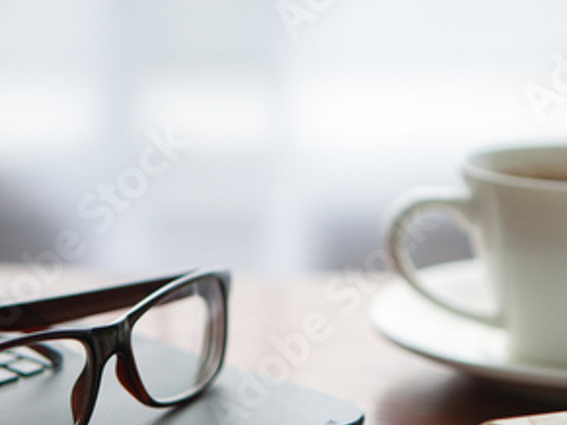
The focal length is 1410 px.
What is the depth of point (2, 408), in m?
0.399
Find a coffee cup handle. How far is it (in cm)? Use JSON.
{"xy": [402, 254], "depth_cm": 49.3}
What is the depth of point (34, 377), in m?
0.421
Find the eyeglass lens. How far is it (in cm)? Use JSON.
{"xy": [10, 408], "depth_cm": 39.9}
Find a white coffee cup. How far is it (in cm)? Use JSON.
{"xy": [566, 242], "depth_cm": 45.1}
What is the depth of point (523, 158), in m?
0.504
